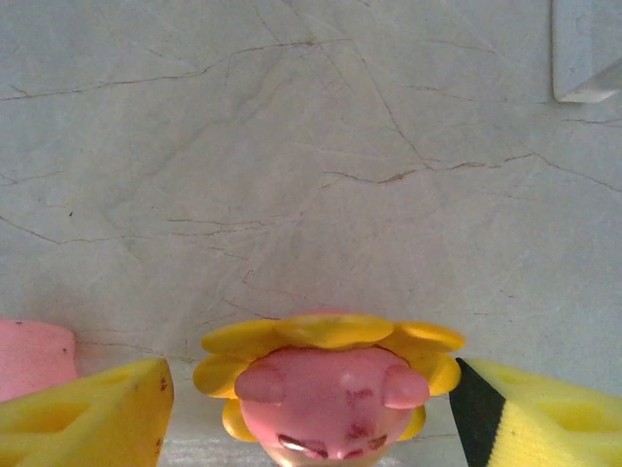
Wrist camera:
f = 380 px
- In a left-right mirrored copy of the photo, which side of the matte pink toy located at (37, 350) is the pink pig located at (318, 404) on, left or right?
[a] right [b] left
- [b] left
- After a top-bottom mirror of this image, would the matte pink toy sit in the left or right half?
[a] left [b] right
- [a] left
